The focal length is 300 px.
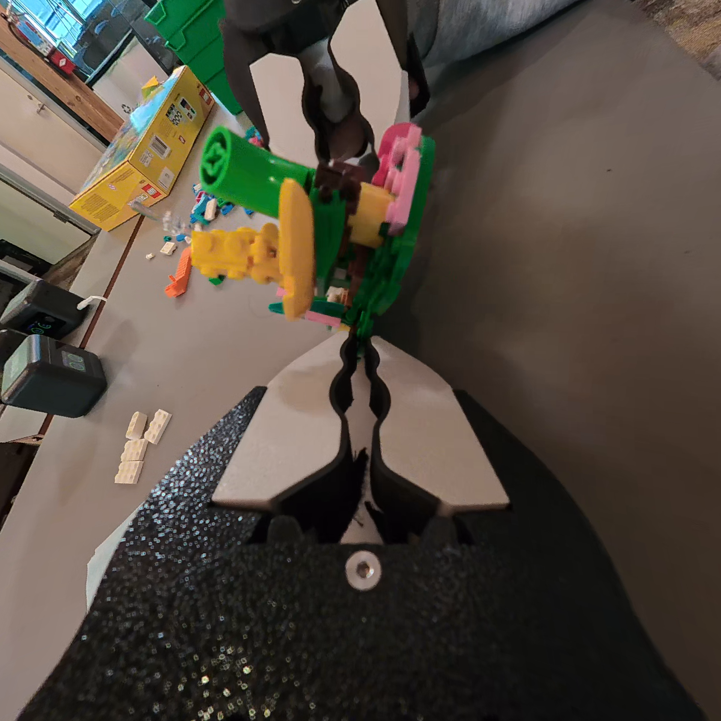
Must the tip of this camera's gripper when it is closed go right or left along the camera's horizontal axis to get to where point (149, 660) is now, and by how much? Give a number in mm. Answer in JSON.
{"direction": "left", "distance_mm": 29}

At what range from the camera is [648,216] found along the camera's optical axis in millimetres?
132

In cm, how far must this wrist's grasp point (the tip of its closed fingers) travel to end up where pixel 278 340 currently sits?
9.3

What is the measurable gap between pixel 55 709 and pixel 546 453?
0.13 metres

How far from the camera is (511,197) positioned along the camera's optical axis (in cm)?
17.0

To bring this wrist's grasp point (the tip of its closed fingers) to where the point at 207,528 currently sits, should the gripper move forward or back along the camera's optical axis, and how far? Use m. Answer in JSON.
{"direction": "back", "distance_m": 0.085}

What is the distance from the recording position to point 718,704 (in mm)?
77

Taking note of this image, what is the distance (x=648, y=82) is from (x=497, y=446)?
8.61 inches

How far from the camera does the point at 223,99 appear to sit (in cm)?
45.6

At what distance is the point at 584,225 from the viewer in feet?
0.47

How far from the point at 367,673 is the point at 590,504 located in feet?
0.33

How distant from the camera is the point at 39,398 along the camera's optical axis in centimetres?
27.4

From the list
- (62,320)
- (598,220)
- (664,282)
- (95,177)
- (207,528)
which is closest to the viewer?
(207,528)

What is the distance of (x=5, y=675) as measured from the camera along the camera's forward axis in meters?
0.21

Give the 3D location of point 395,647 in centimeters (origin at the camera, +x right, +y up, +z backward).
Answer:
(0.5, -4.0, -4.2)

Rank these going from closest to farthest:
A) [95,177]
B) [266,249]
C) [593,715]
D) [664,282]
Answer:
[593,715] → [266,249] → [664,282] → [95,177]

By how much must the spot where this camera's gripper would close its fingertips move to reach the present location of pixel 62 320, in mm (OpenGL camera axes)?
(-405, 44, -267)

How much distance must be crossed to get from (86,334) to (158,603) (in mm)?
494

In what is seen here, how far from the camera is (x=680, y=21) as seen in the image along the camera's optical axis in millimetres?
989

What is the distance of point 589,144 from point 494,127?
63mm

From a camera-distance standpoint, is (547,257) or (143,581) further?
(547,257)

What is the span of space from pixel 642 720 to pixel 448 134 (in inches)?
10.83

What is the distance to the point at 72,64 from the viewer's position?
7.860 feet

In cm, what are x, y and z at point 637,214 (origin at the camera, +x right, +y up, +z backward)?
(12.3, 6.5, -13.4)

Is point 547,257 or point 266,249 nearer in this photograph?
point 266,249

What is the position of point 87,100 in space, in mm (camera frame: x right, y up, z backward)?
(-2282, 2175, -2527)

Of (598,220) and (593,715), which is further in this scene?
(598,220)
